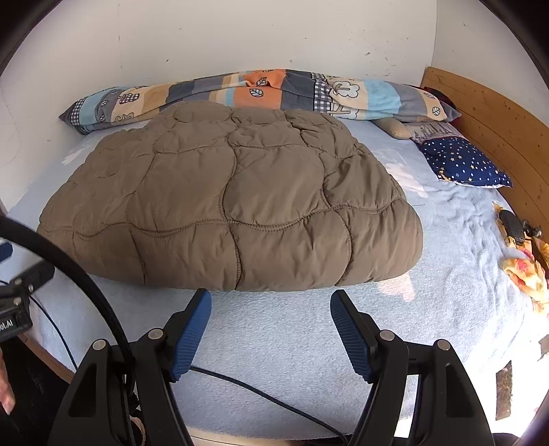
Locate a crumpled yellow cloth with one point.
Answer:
(525, 270)

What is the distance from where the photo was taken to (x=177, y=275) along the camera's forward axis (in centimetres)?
17.6

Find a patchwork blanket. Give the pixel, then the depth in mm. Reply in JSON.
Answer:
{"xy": [260, 92], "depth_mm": 636}

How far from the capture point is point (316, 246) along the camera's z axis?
17.6 cm

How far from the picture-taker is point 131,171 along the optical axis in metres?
0.193

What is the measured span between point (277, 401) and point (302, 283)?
0.399ft

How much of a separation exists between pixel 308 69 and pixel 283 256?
119.2 centimetres

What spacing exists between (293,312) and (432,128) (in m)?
0.875

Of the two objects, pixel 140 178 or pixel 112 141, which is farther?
pixel 112 141

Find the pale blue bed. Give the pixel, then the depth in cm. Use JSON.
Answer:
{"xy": [281, 343], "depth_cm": 19.0}

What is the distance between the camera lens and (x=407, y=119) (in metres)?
0.606

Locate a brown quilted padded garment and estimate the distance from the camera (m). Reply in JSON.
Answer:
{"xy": [233, 202], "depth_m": 0.183}

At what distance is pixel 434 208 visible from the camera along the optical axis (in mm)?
345

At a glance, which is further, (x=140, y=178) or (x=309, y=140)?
(x=309, y=140)

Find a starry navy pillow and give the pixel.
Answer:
(460, 161)

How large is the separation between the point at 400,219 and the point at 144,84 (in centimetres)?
150.7

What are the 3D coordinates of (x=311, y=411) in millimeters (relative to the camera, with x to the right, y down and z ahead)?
(40, 171, 150)

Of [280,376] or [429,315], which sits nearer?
[280,376]

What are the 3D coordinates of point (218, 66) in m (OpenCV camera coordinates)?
(-0.296, -0.949, 0.882)

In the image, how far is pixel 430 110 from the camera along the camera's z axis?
52.0 cm

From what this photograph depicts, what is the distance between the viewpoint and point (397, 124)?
1.995 ft

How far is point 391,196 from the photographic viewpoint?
7.80 inches
